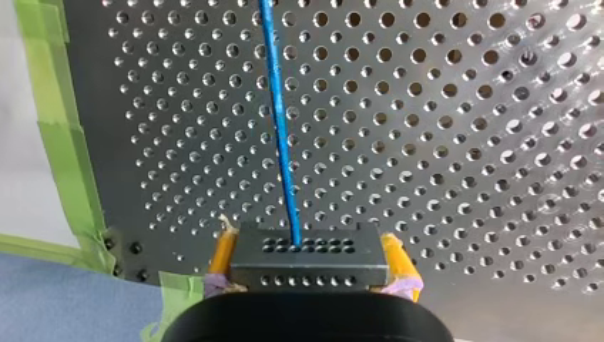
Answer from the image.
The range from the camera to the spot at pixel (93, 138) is 349 millimetres.
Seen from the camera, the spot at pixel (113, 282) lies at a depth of 523 millimetres.
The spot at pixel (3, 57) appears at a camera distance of 339 millimetres.
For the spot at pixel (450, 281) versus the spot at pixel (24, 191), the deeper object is the spot at pixel (24, 191).
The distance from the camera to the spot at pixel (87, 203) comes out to 382 millimetres.
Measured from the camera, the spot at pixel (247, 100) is 298 millimetres away.
